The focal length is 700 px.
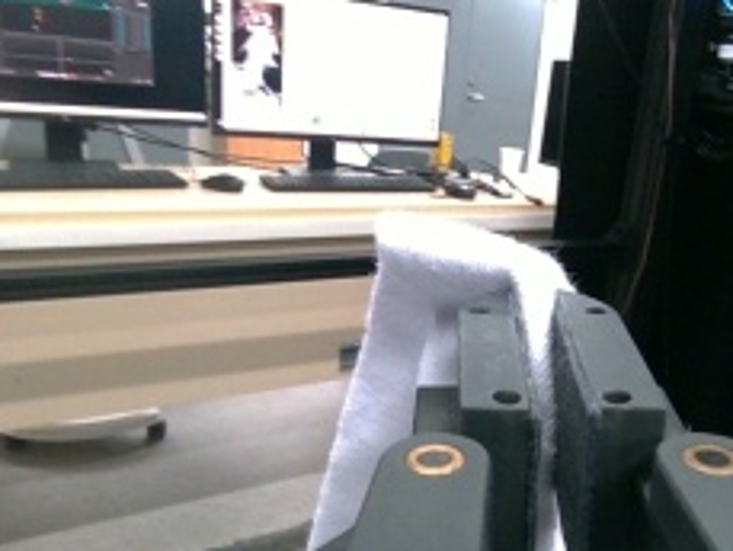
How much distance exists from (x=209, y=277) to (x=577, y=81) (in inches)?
33.86

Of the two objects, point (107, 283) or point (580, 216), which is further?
point (580, 216)

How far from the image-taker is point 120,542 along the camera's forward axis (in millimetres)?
1587

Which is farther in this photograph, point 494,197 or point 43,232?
point 494,197

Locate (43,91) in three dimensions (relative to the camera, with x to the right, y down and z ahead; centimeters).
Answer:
(-70.0, -40.2, 165.0)

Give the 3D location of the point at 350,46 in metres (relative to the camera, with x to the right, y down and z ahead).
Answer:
(-0.034, -0.598, 1.871)

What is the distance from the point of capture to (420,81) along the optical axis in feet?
6.510

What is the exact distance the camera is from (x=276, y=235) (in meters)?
1.462

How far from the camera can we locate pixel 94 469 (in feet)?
6.145

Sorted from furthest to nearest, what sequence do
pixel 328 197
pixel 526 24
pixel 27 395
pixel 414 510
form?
1. pixel 526 24
2. pixel 328 197
3. pixel 27 395
4. pixel 414 510

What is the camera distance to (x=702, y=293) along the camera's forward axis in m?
1.585

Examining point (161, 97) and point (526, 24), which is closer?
point (161, 97)

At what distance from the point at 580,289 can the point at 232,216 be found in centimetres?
80.2

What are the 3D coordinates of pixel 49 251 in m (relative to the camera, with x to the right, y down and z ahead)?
(-0.546, -0.040, 1.297)

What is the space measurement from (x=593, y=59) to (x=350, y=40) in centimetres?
68.8

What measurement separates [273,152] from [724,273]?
49.18 inches

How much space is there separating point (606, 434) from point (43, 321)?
1.452m

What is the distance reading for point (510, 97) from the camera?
17.120ft

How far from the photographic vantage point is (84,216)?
1366 mm

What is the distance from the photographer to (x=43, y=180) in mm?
1557

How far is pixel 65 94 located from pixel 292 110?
51.7 centimetres

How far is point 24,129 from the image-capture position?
1.860 metres

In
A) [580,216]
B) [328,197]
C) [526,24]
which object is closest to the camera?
[580,216]
